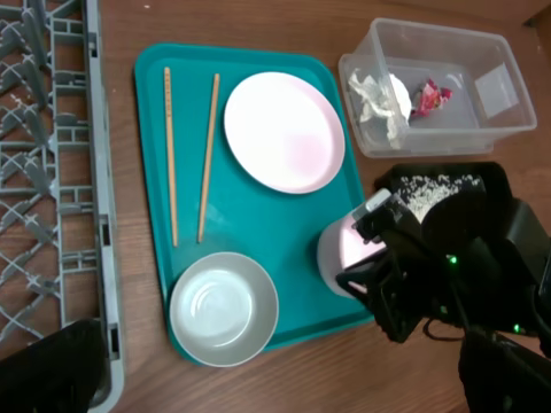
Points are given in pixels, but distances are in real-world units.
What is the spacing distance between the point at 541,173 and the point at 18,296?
930 millimetres

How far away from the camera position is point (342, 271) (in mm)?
460

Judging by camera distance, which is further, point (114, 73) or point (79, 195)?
point (114, 73)

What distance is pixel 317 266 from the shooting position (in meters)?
0.511

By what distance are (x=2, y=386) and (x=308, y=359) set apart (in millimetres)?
451

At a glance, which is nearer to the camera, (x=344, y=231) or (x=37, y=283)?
(x=37, y=283)

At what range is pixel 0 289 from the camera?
0.365 metres

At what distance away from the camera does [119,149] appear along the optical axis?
45.4 cm

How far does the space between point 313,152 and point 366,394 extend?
343 mm

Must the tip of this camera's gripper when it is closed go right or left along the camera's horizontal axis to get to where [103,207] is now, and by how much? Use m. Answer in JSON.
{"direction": "left", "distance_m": 0.153}

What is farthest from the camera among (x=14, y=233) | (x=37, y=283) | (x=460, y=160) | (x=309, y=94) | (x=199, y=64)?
(x=460, y=160)

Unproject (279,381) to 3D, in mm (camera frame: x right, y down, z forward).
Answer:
(5, 213, 453)

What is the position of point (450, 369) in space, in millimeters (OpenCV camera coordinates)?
(264, 246, 552)

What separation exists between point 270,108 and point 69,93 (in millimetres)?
257

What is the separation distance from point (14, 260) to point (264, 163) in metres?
0.304

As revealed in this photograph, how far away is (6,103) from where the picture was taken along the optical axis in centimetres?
41.4

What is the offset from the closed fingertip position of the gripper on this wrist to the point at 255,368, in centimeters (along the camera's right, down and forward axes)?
(-2.5, 16.0, 35.0)

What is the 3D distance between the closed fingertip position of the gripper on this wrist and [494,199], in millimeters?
228

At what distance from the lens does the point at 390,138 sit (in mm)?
584

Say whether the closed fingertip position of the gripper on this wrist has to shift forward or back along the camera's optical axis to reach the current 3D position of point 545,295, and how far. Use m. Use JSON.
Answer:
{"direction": "forward", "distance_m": 0.155}

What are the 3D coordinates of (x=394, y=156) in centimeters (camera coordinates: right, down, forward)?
(19.6, -8.2, 61.0)

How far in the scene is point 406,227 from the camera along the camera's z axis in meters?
0.342

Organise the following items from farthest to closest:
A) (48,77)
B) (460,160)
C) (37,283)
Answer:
1. (460,160)
2. (48,77)
3. (37,283)

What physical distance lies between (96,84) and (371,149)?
0.397 metres

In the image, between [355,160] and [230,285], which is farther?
[355,160]

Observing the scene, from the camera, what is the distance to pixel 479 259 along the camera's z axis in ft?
0.833

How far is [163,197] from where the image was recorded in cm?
45.6
